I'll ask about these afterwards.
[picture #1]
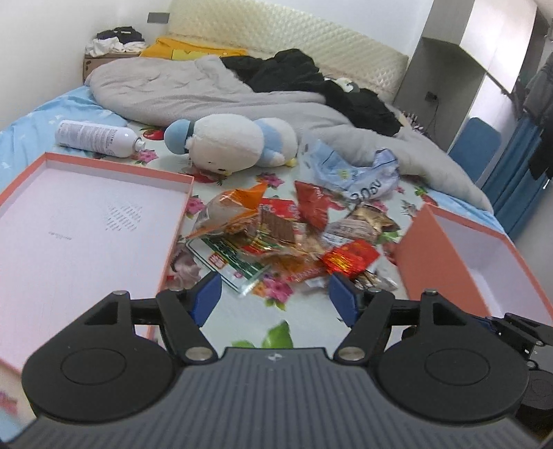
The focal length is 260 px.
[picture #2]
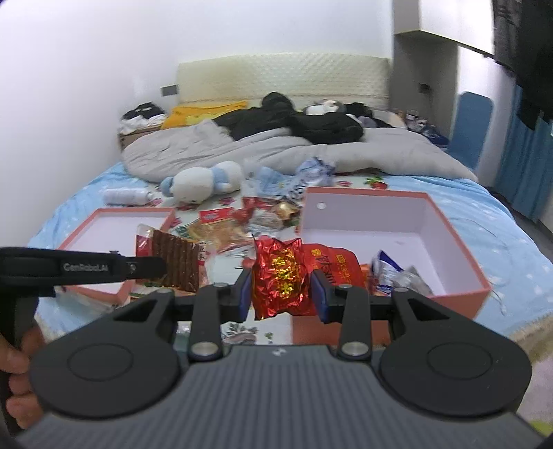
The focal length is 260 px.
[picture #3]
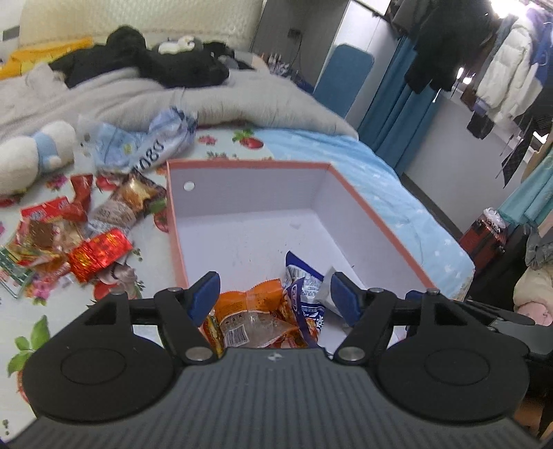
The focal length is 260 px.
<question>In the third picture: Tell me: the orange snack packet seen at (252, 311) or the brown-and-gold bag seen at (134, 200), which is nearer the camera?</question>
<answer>Looks like the orange snack packet.</answer>
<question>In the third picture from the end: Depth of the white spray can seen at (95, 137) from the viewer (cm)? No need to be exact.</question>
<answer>Around 39 cm.</answer>
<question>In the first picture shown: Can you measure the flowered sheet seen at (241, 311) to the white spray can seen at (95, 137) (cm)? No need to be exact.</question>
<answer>Straight line: 42 cm.</answer>
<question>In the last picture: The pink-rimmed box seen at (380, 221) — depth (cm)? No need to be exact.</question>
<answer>About 38 cm.</answer>
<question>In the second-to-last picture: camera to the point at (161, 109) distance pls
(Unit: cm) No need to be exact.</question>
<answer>Depth: 197 cm.</answer>
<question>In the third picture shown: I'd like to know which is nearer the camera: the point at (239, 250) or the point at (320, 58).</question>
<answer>Closer: the point at (239, 250)</answer>
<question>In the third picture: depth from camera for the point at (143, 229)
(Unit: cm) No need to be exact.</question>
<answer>Estimated at 39 cm.</answer>
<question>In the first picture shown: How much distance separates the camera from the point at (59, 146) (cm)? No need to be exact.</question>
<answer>That's 40 cm.</answer>
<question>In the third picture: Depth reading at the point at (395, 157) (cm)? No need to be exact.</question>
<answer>I'd say 213 cm.</answer>
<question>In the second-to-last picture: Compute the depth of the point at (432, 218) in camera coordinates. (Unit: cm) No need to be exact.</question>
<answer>It's 51 cm away.</answer>
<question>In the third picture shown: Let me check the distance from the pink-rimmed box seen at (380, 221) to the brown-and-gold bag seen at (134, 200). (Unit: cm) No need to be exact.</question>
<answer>Just about 40 cm.</answer>
